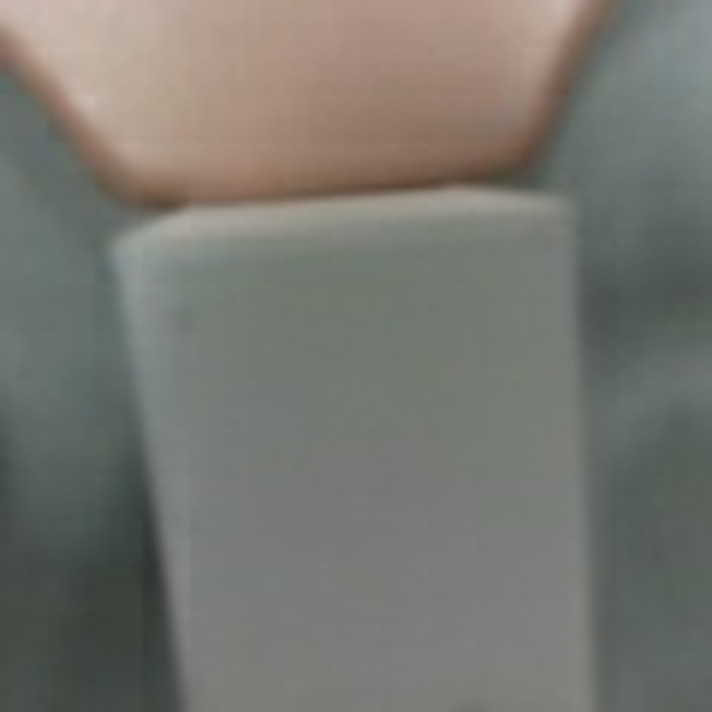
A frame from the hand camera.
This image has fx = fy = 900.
Prompt: Need depth of the pan near (329, 91) from the camera. No need to be exact.
Response: 0.06 meters

Prompt: Find the depth of the point at (299, 121). No need to be exact.
Response: 0.06 meters

Prompt: Would the point at (364, 127) be more than 0.03 meters from the camera in this shot?
Response: yep

Prompt: Give me the range from the camera to the point at (447, 50). No need to be exact.
Response: 0.06 meters

Prompt: Could you check if the point at (275, 180) is closer to the camera than 0.03 meters?
Response: nope

Prompt: How far away does the point at (246, 38) sit from the point where this was shot? No need to be exact.
Response: 0.06 meters

Prompt: From the camera's point of view, is the point at (370, 62) more than 0.1 meters away?
Response: nope

